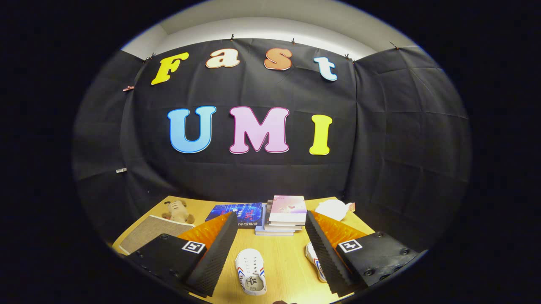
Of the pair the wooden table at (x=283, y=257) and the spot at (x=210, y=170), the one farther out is the spot at (x=210, y=170).
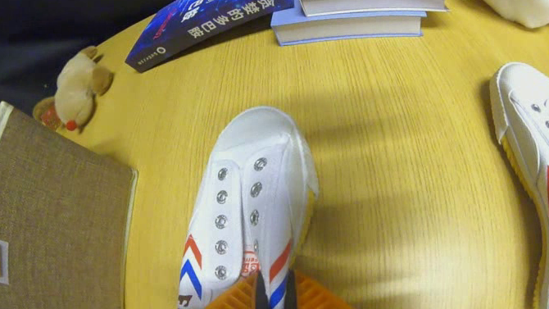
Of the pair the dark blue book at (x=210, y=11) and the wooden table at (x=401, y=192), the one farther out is the dark blue book.
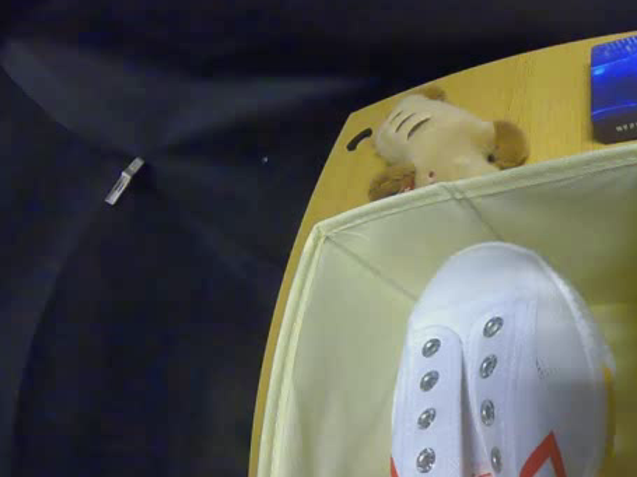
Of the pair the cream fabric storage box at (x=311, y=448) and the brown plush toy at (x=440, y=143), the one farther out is the brown plush toy.
